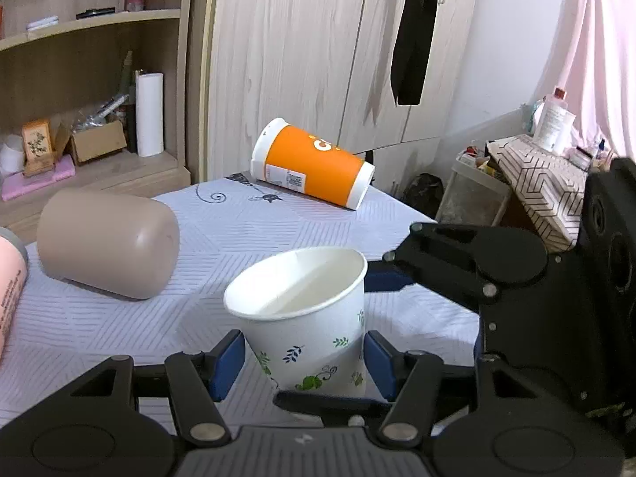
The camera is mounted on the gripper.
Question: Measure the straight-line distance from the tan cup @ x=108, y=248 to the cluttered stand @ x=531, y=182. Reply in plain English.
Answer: The distance from the tan cup @ x=108, y=248 to the cluttered stand is 725 mm.

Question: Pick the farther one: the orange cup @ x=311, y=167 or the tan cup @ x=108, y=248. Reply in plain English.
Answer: Between the orange cup @ x=311, y=167 and the tan cup @ x=108, y=248, the object deeper in the scene is the orange cup.

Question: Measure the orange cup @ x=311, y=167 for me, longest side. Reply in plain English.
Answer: Lengthwise, the orange cup @ x=311, y=167 comes in at around 139 mm.

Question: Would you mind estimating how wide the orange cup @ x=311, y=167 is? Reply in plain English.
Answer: The real-world width of the orange cup @ x=311, y=167 is close to 70 mm.

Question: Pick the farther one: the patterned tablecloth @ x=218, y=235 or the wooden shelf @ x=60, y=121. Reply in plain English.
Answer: Of the patterned tablecloth and the wooden shelf, the more remote from the camera is the wooden shelf.

